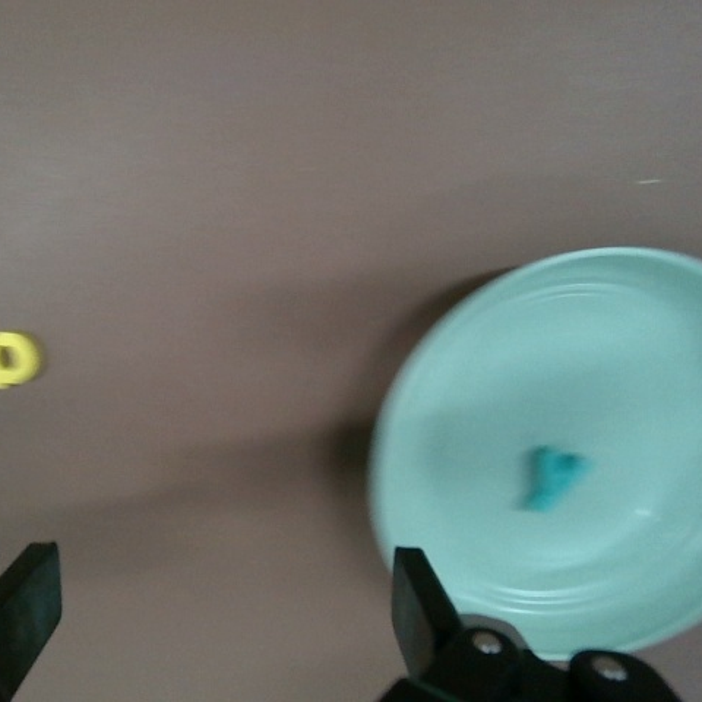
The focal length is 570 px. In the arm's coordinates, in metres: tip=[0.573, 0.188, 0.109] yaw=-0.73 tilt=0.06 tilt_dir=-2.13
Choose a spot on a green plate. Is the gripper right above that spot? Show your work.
Green plate: at (571, 439)
Spot straight below the gripper: (241, 435)
Offset right in the picture ~ 0.159 m
Offset up in the picture ~ -0.004 m
Picture right, in the arm's axes = (cos(yaw), sin(yaw)) = (cos(-0.73), sin(-0.73)) = (0.745, -0.667)
Picture up, in the arm's axes = (-sin(yaw), cos(yaw)) = (0.667, 0.745)
Move = offset right * picture right + offset up * picture up = 0.159 * (0.745, -0.667) + (-0.004) * (0.667, 0.745) = (0.116, -0.109) m
Target = tip + move = (0.573, 0.188) + (0.116, -0.109) = (0.689, 0.079) m
Length of the move = sqrt(0.116**2 + (-0.109)**2) = 0.159 m
Lined up (within 0.02 m)? 0.159 >= 0.02, so no
